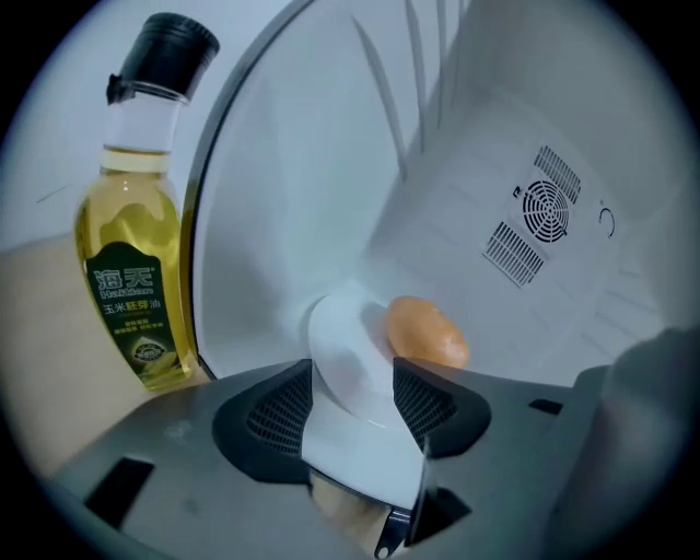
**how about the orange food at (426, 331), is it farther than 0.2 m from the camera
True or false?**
False

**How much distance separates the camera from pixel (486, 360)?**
19.0 cm

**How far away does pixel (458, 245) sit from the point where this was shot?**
18.1 cm

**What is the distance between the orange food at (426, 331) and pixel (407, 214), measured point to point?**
14.0 cm

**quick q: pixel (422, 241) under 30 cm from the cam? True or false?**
True

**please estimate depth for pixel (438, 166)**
16.4 cm

